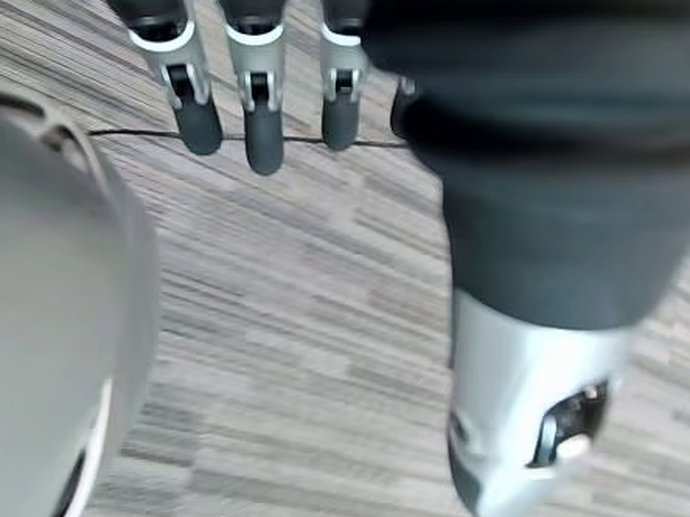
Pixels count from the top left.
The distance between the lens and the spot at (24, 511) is 0.13 m.
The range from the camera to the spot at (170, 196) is 0.61 m.
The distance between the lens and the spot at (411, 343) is 0.81 m.
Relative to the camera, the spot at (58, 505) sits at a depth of 0.14 m.
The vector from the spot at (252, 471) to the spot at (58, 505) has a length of 0.57 m.
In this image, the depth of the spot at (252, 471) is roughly 0.66 m.
